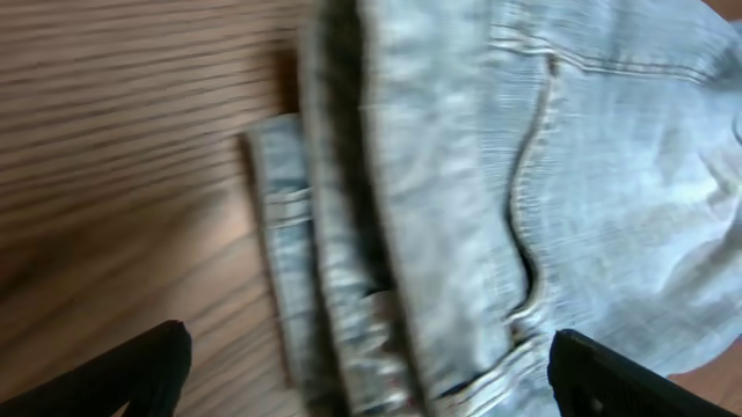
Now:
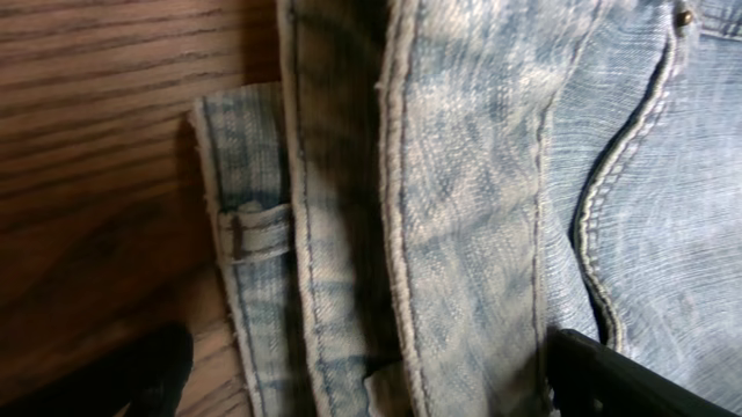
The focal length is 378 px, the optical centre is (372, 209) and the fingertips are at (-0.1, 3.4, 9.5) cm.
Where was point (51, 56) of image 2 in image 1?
[157, 101]
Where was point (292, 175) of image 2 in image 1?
[312, 169]
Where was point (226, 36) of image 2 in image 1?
[263, 84]
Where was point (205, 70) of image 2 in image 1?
[250, 106]
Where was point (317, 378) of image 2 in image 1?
[329, 296]
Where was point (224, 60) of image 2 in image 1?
[261, 99]
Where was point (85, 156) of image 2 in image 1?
[178, 163]
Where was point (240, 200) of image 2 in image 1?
[279, 187]
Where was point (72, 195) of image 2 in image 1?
[170, 187]
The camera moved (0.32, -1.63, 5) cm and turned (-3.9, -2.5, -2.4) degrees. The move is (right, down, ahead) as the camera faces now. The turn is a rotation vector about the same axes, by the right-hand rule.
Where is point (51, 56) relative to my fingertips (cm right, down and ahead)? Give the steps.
Same point in image 1: (157, 101)
Lens distortion: small
Without the rotation = (157, 101) rotated by (3.9, 2.5, 2.4) degrees = (179, 67)
Parallax in x = 179 − 51 = 128 px
Pixels from centre = 179 − 372 = -193 px
Depth = (focal length × move right − pixels from centre × move ahead) ÷ parallax = (378 × 0.32 − (-193) × 5) ÷ 128 = (120.96 − (-965)) ÷ 128 = 1085.96 ÷ 128 = 8.5 cm
Right of the camera = (x − centre x) × depth ÷ focal length = (51 − 372) × 8.5 ÷ 378 = -7.2 cm
Down from the camera = (y − centre y) × depth ÷ focal length = (56 − 209) × 8.5 ÷ 378 = -3.4 cm
Offset = (right, down, depth) − fingertips = (-7.2, -3.4, 8.5) − (-0.1, 3.4, 9.5) = (-7.1, -6.8, -1.0) cm
If I closed now, would that point be between the fingertips? no
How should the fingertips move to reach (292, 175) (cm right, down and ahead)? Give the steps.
Same point in image 1: (312, 169)
Lens distortion: small
Without the rotation = (312, 169) rotated by (3.9, 2.5, 2.4) degrees = (331, 141)
Parallax in x = 331 − 292 = 39 px
Pixels from centre = 331 − 372 = -41 px
Depth = (focal length × move right − pixels from centre × move ahead) ÷ parallax = (378 × 0.32 − (-41) × 5) ÷ 39 = (120.96 − (-205)) ÷ 39 = 325.96 ÷ 39 = 8.4 cm
Right of the camera = (x − centre x) × depth ÷ focal length = (292 − 372) × 8.4 ÷ 378 = -1.8 cm
Down from the camera = (y − centre y) × depth ÷ focal length = (175 − 209) × 8.4 ÷ 378 = -0.8 cm
Offset = (right, down, depth) − fingertips = (-1.8, -0.8, 8.4) − (-0.1, 3.4, 9.5) = (-1.7, -4.2, -1.1) cm
If I closed now, would that point be between the fingertips? no
